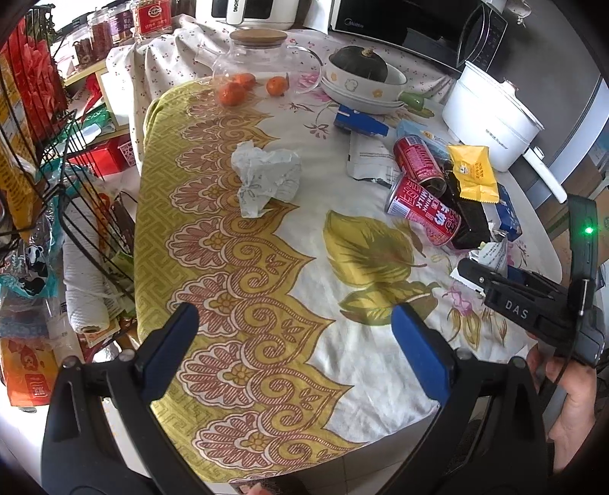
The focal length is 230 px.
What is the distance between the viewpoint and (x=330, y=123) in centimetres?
33.0

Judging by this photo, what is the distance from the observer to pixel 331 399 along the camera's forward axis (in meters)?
0.155

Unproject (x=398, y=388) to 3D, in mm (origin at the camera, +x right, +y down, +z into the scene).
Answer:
(92, 132, 162)

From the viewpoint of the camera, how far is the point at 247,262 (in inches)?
8.03

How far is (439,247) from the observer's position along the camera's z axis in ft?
0.801

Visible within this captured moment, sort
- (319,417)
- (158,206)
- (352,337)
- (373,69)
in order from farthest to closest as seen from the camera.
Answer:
(373,69) → (158,206) → (352,337) → (319,417)

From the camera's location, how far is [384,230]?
24.4 cm

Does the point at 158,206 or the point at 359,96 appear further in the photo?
the point at 359,96

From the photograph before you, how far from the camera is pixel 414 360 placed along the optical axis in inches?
3.14

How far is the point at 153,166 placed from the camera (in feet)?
0.802

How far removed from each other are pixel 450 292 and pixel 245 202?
0.238 metres

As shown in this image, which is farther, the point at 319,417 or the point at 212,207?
the point at 212,207

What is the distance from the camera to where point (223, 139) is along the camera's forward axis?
28.1cm

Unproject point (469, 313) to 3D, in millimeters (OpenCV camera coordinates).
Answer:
(204, 86, 206)

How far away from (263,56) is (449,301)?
389mm

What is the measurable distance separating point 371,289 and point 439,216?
10.6cm

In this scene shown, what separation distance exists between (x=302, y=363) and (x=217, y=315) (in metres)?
0.078
